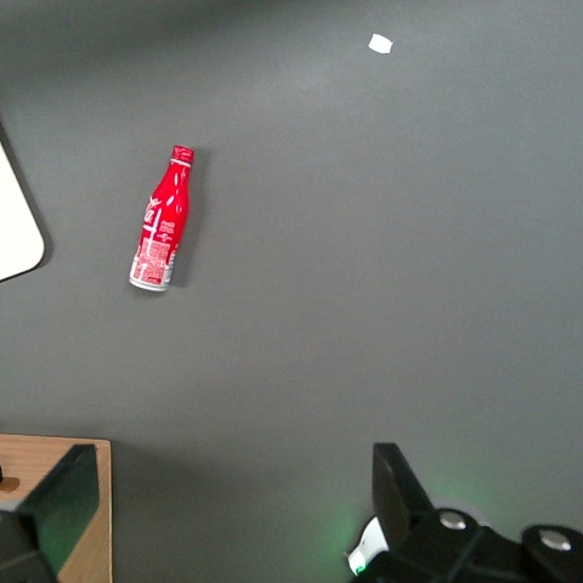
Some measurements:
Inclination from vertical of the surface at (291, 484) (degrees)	90
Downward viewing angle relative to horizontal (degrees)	80
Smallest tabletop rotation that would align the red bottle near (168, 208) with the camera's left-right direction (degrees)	73
